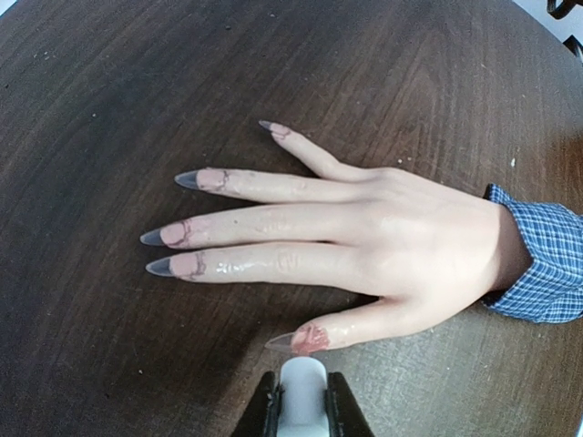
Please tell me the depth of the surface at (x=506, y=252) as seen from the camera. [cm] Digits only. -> 13.6
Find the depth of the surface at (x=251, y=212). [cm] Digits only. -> 13.0
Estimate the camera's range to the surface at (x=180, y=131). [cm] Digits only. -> 16.2
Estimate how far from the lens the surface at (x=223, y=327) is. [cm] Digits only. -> 14.1
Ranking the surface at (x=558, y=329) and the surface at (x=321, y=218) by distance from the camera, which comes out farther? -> surface at (x=558, y=329)
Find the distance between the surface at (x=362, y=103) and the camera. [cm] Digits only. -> 18.9
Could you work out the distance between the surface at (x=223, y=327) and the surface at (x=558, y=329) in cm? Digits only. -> 24.9
